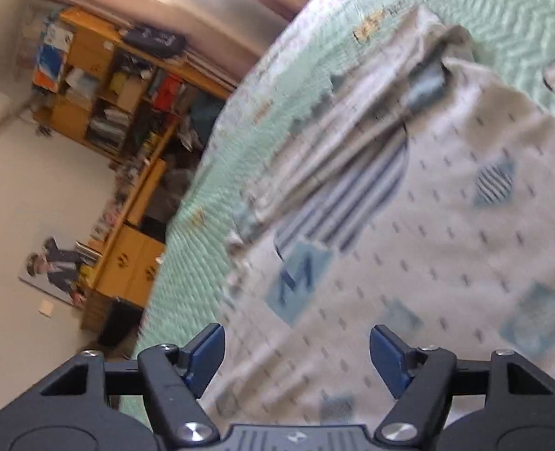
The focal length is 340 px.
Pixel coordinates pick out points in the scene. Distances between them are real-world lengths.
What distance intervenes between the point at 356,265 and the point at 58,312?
2028 mm

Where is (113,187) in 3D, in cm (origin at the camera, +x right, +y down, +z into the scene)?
(-124.1, -30.1, 244.7)

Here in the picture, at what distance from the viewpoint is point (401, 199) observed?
0.23 metres

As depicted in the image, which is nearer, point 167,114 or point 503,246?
point 503,246

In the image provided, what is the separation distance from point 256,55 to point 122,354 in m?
1.96

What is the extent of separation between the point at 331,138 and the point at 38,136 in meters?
2.78

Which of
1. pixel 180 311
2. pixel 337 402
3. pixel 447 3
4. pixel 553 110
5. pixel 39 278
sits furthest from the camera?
pixel 39 278

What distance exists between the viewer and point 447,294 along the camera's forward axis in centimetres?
16.1

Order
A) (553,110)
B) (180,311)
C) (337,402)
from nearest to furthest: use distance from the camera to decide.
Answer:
(553,110) < (337,402) < (180,311)

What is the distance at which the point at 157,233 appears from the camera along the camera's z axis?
1918 mm

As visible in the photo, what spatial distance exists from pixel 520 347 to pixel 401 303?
79mm

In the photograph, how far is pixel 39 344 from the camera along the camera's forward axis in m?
1.52

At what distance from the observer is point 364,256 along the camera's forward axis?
0.766 ft

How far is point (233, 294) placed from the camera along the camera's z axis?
1.322 ft

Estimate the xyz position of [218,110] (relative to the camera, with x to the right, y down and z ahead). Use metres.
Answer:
(-0.413, -0.798, 2.333)

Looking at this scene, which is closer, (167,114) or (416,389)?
(416,389)

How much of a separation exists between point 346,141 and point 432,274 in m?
0.18

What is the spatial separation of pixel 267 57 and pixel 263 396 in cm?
152.5

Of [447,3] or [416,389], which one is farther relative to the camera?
[447,3]

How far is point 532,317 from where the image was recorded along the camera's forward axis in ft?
0.38

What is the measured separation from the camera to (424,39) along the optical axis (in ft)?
0.94

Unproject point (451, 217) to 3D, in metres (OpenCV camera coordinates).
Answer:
(0.097, -0.005, 0.180)

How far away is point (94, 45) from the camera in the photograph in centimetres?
194.0
